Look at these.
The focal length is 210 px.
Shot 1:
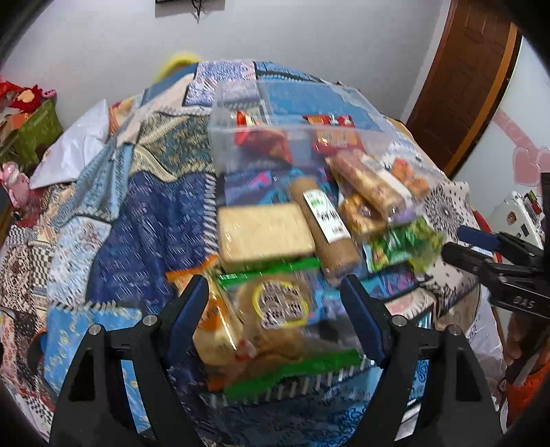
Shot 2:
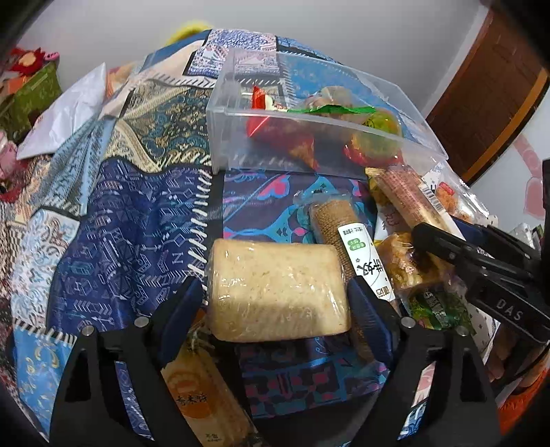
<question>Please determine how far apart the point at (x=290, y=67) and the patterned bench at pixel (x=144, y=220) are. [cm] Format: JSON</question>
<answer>{"answer_cm": 26.5}</answer>
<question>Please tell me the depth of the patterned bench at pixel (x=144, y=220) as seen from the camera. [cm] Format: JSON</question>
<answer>{"answer_cm": 16.1}</answer>
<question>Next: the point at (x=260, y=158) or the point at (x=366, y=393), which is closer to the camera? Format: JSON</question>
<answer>{"answer": "point at (x=366, y=393)"}</answer>
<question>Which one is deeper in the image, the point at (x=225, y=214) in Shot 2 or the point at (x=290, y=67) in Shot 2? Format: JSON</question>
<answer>{"answer": "point at (x=290, y=67) in Shot 2"}</answer>
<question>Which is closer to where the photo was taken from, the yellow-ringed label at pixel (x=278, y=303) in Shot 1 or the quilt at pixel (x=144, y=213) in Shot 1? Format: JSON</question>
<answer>{"answer": "yellow-ringed label"}</answer>
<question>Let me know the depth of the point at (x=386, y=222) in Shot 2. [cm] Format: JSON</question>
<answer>{"answer_cm": 17.0}</answer>
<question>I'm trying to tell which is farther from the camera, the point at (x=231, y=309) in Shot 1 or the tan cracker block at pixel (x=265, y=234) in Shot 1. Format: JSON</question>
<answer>{"answer": "tan cracker block at pixel (x=265, y=234) in Shot 1"}</answer>
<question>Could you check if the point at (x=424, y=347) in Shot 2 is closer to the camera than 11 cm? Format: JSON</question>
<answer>{"answer": true}</answer>
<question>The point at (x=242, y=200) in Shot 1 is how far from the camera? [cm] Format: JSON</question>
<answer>{"answer_cm": 23.6}</answer>
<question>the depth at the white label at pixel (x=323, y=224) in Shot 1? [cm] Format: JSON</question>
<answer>{"answer_cm": 18.5}</answer>
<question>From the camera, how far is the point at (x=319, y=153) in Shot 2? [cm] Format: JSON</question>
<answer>{"answer_cm": 18.1}</answer>
